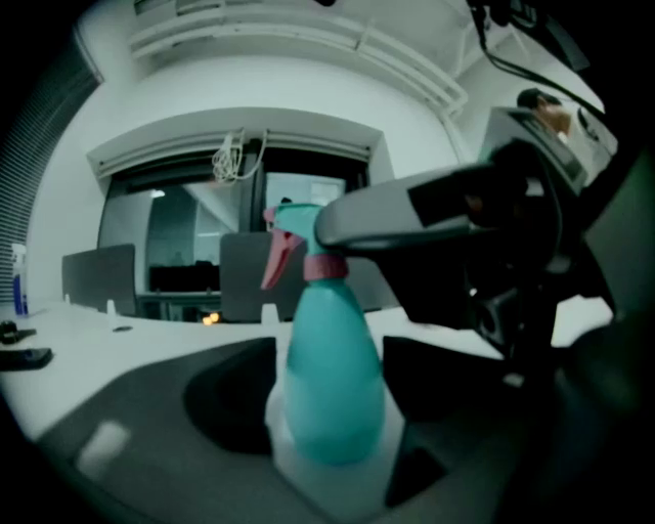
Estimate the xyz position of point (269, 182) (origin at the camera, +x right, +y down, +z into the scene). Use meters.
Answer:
(-0.452, -0.611, 1.045)

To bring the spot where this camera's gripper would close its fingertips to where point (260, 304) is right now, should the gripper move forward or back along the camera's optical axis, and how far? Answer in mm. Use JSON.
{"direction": "forward", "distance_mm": 270}

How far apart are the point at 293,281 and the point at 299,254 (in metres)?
0.076

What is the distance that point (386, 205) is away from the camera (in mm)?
78

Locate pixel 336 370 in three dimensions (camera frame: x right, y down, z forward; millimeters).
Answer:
(3, 57, 72)

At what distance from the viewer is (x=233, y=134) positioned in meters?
0.651

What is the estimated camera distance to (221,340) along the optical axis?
26.7cm

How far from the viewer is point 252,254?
0.381m

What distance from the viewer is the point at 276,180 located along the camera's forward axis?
1.056 meters

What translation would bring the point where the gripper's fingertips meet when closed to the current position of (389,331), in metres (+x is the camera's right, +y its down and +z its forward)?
(0.123, 0.095, 0.199)

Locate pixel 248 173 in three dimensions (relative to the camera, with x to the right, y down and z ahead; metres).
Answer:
(-0.458, -0.508, 0.738)

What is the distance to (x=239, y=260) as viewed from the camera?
37.3 cm

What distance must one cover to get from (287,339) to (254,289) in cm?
16.5

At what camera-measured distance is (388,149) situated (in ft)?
2.523

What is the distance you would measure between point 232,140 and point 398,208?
108.0cm

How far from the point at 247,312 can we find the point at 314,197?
3.357 ft

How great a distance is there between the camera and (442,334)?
9.97 inches

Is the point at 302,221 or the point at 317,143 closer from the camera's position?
the point at 302,221

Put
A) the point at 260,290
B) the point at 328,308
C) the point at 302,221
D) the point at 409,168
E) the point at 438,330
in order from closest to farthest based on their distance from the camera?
the point at 328,308, the point at 302,221, the point at 438,330, the point at 260,290, the point at 409,168

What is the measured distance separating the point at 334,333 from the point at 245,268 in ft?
1.221

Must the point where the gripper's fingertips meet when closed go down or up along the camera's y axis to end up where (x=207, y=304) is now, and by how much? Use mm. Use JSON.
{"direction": "down", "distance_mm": 294}

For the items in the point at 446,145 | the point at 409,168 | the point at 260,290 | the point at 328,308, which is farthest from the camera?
the point at 446,145

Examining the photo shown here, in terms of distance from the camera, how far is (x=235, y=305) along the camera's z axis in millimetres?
364

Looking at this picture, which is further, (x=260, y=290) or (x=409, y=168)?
(x=409, y=168)

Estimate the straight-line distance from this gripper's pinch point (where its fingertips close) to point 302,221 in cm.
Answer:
9.4

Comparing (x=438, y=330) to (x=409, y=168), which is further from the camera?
(x=409, y=168)

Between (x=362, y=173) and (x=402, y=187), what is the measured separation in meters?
1.127
